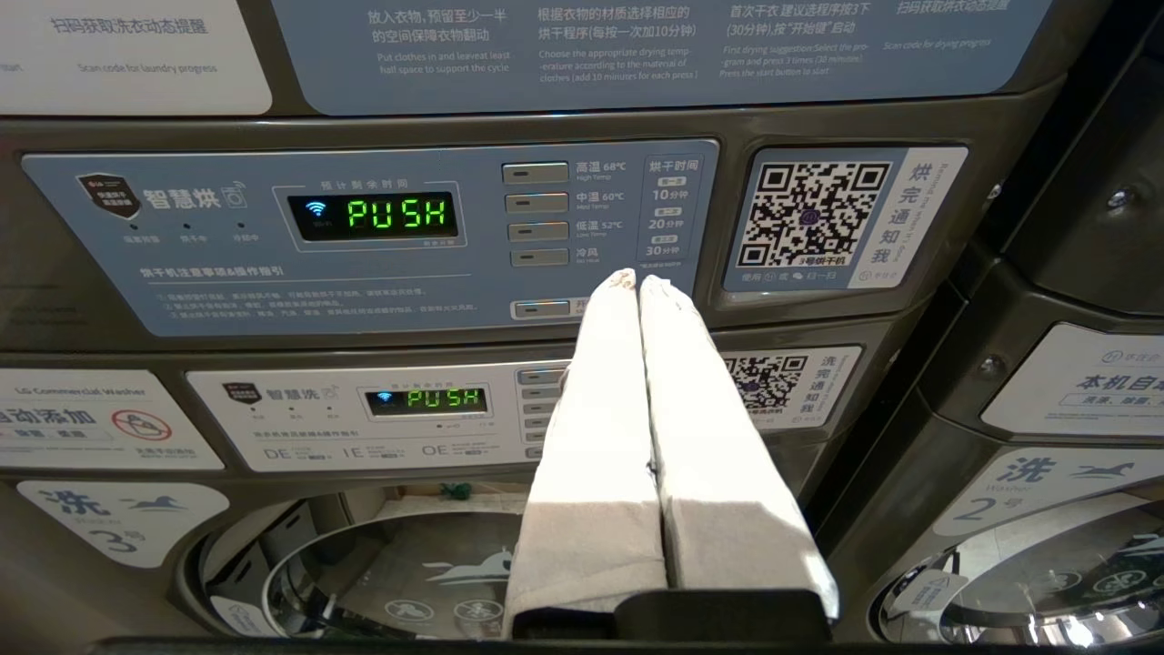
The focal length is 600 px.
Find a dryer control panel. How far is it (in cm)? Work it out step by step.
Position in the image: (364, 228)
Opposite edges: (84, 246), (702, 232)
Size in the image = sqrt((702 - 84)**2 + (246 - 232)**2) = 618 px
Real size ~ 27.9 cm
Distance = focal length * real size / size in the image = 600 * 27.9 / 618 = 27.1 cm
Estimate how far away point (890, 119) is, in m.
0.253
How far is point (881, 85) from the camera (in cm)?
24.1
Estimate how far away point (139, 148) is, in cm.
23.1
